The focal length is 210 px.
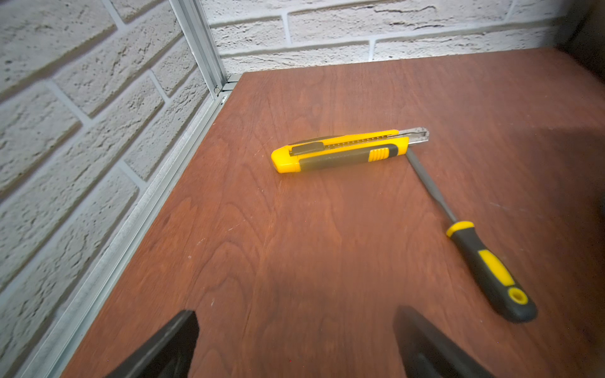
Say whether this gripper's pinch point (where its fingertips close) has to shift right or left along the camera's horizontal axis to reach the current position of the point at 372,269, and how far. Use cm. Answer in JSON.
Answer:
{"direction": "right", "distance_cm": 5.6}

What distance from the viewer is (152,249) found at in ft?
0.69

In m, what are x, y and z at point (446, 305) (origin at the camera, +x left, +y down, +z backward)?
(-0.097, 0.069, -0.139)

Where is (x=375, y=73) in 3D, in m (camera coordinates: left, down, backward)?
(-0.121, -0.175, -0.332)

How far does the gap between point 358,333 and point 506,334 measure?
0.283 ft

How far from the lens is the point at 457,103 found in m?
0.26

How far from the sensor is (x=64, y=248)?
0.677ft

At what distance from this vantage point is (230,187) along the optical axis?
23.9 cm

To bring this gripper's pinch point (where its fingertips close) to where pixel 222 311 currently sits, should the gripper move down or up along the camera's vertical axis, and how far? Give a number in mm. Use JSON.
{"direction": "down", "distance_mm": 35}

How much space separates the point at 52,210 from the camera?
19.7cm

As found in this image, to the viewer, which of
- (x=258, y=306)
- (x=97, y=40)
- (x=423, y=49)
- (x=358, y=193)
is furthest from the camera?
(x=423, y=49)

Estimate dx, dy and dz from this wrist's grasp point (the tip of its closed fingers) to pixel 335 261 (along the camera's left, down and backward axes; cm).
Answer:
(-2.9, 0.1, -7.4)

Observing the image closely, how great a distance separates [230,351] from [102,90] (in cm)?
27.8

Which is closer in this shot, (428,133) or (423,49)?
(428,133)

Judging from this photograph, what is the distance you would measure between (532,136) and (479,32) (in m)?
0.20

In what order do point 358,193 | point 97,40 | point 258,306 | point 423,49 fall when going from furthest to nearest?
1. point 423,49
2. point 97,40
3. point 358,193
4. point 258,306

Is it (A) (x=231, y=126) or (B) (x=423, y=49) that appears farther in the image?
(B) (x=423, y=49)

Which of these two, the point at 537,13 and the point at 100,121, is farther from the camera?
the point at 537,13

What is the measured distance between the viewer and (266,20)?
351 mm

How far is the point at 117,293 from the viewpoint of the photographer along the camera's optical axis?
0.19 m

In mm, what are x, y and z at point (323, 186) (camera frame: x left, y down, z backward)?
(-25, -5, -215)

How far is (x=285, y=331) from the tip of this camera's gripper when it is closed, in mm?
66

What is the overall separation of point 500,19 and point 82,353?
58.7 cm

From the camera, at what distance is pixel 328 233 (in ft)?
0.60

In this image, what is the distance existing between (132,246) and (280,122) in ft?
0.76

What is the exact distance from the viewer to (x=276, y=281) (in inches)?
6.62

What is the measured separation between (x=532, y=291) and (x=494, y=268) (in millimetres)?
30
